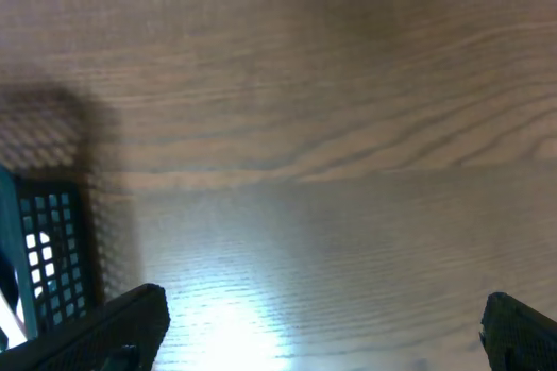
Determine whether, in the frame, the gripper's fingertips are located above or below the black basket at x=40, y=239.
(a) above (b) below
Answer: b
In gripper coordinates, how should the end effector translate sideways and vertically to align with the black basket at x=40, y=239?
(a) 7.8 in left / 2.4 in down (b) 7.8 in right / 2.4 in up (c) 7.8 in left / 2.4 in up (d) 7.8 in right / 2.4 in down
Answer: a
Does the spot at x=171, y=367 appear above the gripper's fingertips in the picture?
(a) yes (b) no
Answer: b
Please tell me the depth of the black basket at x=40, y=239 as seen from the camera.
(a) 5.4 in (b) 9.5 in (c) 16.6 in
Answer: b
